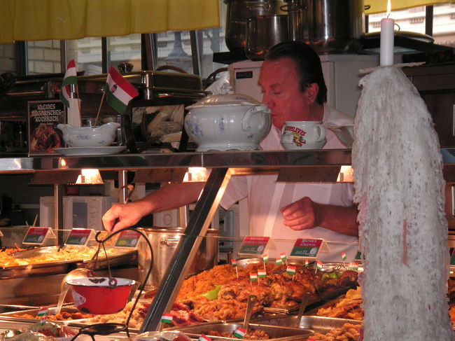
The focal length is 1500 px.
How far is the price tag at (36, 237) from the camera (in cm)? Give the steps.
Opposite edges: (23, 237), (56, 237)
Physical span ≈ 9.5 cm
Apparent span = 56 - 23 = 33 px
Depth = focal length * physical span / apparent span = 1500 * 9.5 / 33 = 431.8 cm
